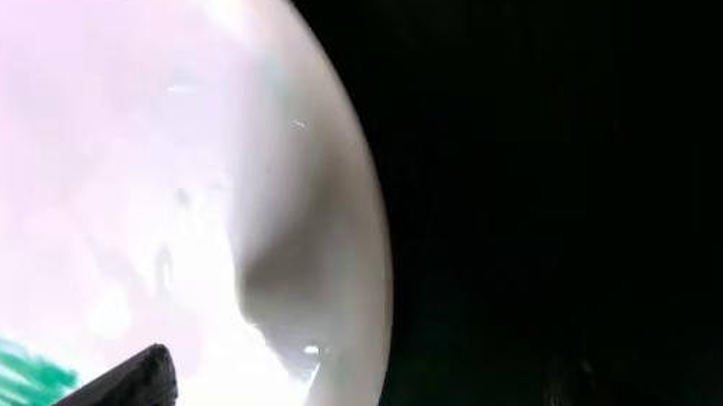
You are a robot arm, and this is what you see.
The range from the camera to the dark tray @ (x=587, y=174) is 10.5 cm.
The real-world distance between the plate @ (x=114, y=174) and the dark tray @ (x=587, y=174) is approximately 11.6 cm.
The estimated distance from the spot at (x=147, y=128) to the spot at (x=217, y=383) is 7.0 cm.
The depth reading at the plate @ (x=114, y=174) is 12.0 cm.
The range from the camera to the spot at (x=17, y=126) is 12.2 cm.
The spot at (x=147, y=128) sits 11.7 cm from the camera.
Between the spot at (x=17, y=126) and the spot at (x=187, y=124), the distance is 4.8 cm.
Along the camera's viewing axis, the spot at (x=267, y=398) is 12.4 cm out.
